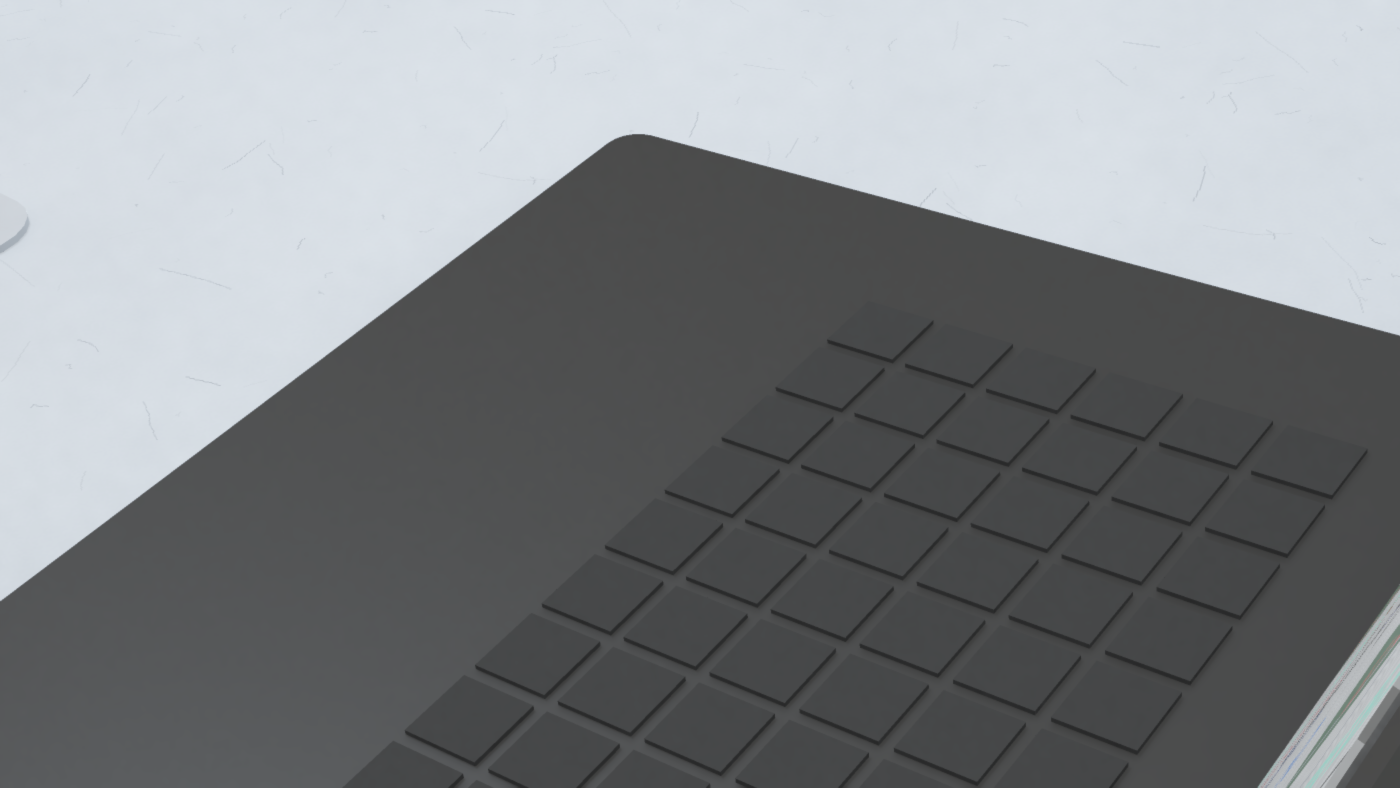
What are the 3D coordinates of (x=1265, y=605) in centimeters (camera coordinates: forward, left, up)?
(41.8, -9.9, -3.7)

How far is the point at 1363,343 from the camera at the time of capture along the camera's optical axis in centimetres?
47.7

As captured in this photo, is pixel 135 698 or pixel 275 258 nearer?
pixel 135 698

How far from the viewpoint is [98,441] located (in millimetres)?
519

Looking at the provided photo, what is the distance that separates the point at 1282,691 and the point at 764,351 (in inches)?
5.57

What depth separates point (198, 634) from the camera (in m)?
0.44

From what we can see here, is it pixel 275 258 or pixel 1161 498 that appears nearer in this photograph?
pixel 1161 498

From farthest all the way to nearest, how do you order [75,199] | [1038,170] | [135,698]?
[75,199], [1038,170], [135,698]

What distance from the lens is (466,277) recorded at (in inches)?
21.04

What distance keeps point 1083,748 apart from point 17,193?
13.48 inches

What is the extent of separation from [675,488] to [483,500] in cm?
3.8

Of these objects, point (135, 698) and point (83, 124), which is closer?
point (135, 698)

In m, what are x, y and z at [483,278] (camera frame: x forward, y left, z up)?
(0.533, 0.048, 0.026)

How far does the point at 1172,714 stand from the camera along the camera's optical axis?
15.70 inches

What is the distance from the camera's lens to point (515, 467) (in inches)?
18.69

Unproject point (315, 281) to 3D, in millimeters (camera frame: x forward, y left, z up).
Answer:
(563, 90, 26)

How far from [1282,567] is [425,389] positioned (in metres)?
0.18

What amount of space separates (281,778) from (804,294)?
0.17 meters

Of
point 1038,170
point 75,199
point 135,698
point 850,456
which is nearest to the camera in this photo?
point 135,698

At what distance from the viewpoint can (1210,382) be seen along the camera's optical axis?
472mm

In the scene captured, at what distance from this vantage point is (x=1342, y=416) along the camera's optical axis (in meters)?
0.46

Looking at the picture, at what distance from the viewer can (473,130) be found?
0.61 metres

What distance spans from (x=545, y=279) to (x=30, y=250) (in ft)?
0.47
